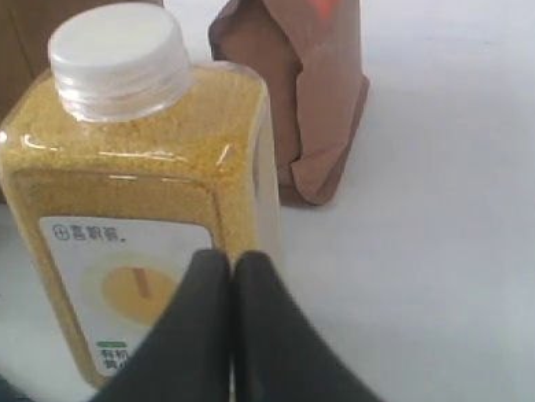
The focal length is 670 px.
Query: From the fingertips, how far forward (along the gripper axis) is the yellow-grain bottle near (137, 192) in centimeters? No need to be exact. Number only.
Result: 8
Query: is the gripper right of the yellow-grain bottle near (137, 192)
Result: yes
